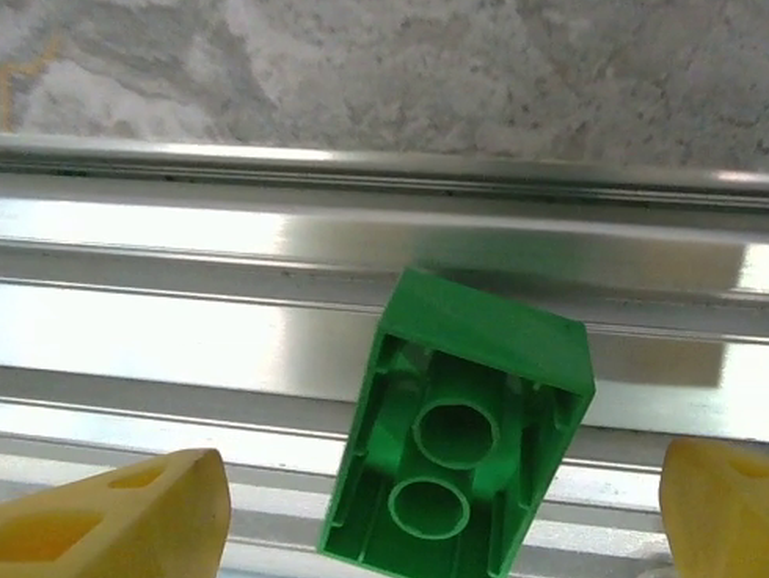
Input: If this photo were printed on thin paper and held up to a light, would the aluminium rail seen at <170, 259> look to the right or left of the green lego seen at <460, 456> when seen from the back? Answer in JSON.
Output: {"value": "right"}
Input: Scanning the photo bottom row first and moving up, which gets encountered later, the green lego seen at <460, 456> or the aluminium rail seen at <170, 259>? Answer in JSON.
Output: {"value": "the aluminium rail"}
Input: Which of the two gets the smaller horizontal pixel coordinate, the green lego seen at <460, 456> or the aluminium rail seen at <170, 259>? Answer in JSON.
Output: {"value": "the aluminium rail"}
